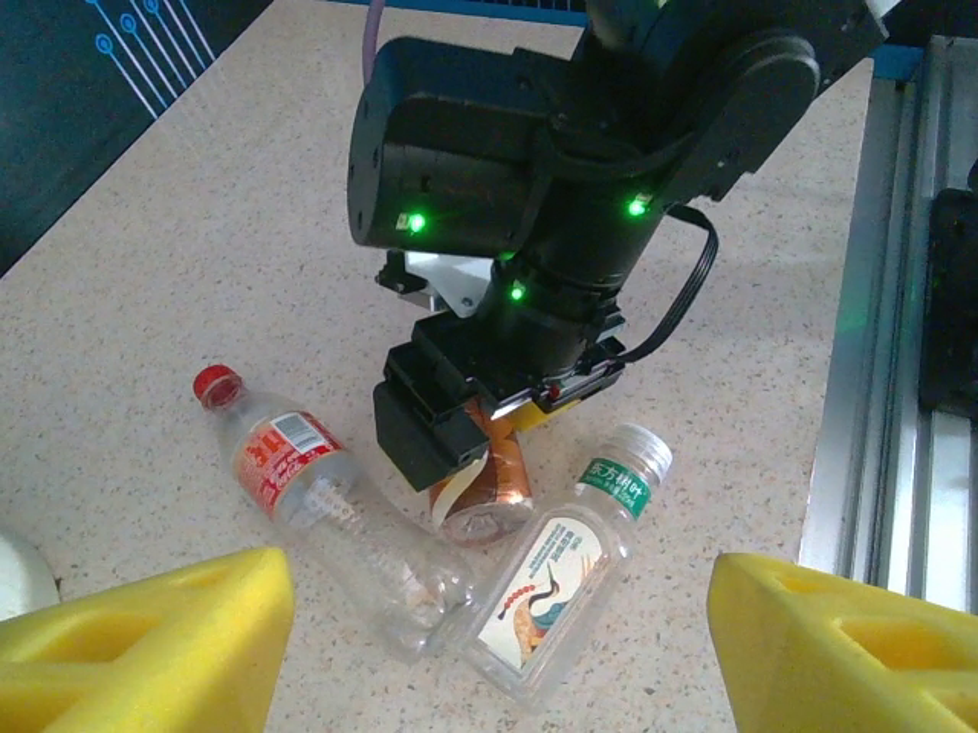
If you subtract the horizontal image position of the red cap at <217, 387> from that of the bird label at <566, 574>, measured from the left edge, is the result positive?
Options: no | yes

yes

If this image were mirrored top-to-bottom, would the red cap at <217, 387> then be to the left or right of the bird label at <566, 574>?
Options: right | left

left

